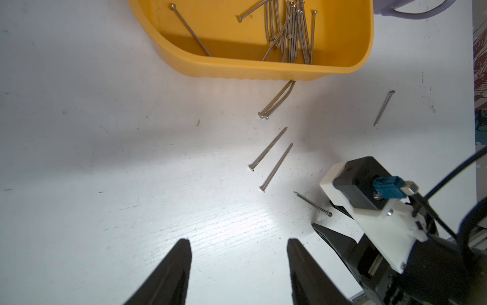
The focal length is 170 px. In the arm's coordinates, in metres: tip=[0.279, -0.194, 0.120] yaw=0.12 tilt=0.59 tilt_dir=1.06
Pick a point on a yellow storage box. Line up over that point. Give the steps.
Yellow storage box: pixel (263, 66)
Where the gripper would land: (206, 196)
Gap right in the image ~ 0.037 m
Gap up in the image ~ 0.115 m
Image right, in the arm's axes = (cos(yaw), sin(yaw)) = (cos(0.12), sin(0.12)) = (0.993, 0.120)
Image up, in the arm's axes = (-sin(yaw), cos(yaw)) = (-0.120, 0.993)
Move = gap right * image right + gap up * image up = 0.037 * (0.993, 0.120) + 0.115 * (-0.120, 0.993) = (0.023, 0.119) m
Target = tip + move = (0.279, -0.194) + (0.023, 0.119) = (0.302, -0.075) m
Length of the move = sqrt(0.023**2 + 0.119**2) = 0.121 m
Already lined up (within 0.02 m)? 0.121 >= 0.02, so no
